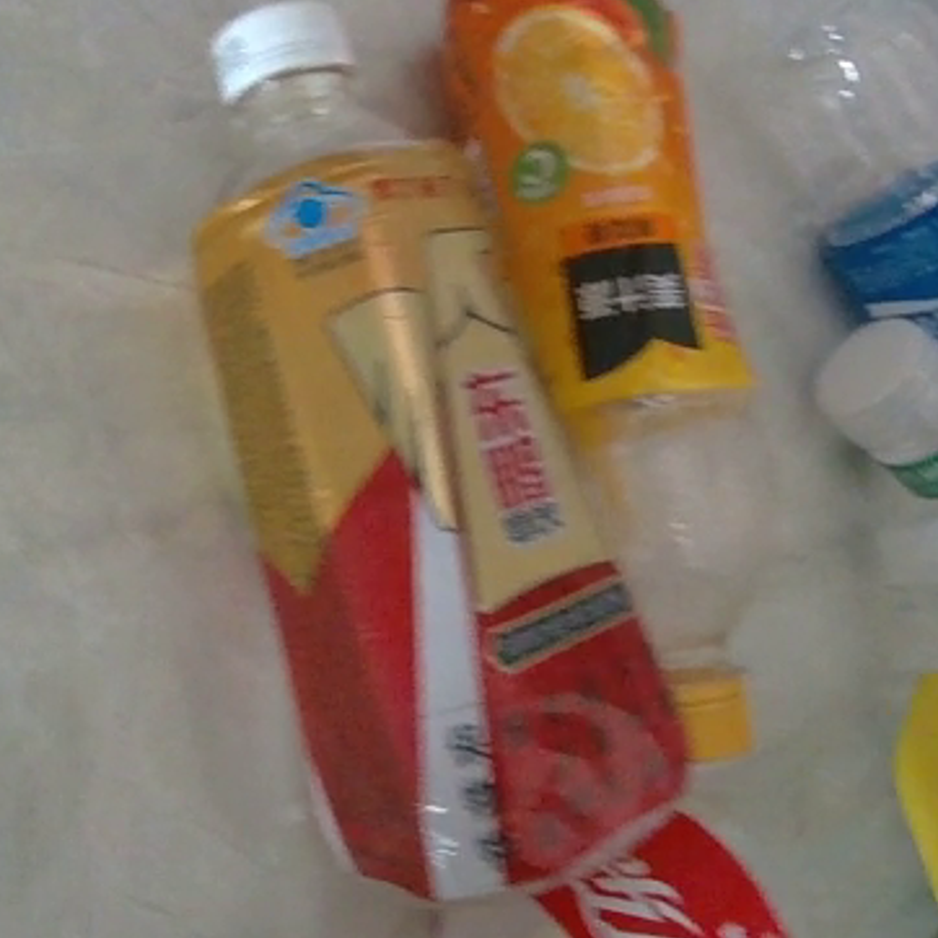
> How far is the orange bottle at (602, 216) from the end effector fingertips? (Unit: centimetres) A rough figure will do. Digits only.
17
> Compute the distance from the fingertips to the red-and-gold bottle at (395, 550). (Unit: centimetres) A rough figure will do. Digits only.
9
